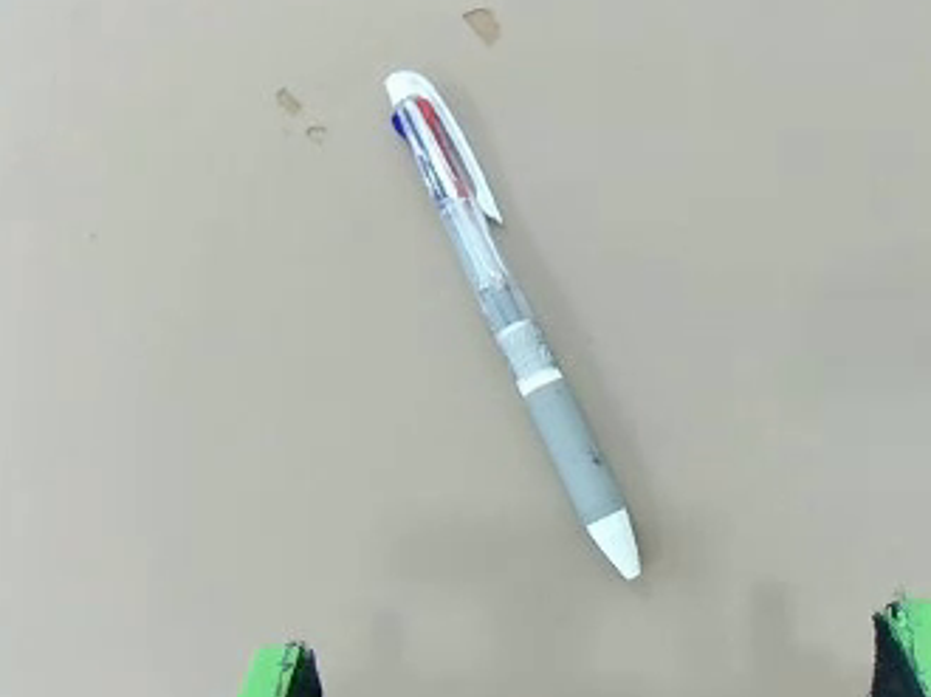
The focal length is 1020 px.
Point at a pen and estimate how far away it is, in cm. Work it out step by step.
Location: (512, 323)
Edge pixels: (402, 70), (638, 577)
Size in the image = √((638 - 402)² + (577 - 70)²) = 559 px
Physical size ≈ 14.3 cm
Distance = focal length · physical size / size in the image = 1020 · 14.3 / 559 = 26.1 cm
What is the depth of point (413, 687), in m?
0.251
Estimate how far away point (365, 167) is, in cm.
26.7
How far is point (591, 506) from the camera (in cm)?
24.1
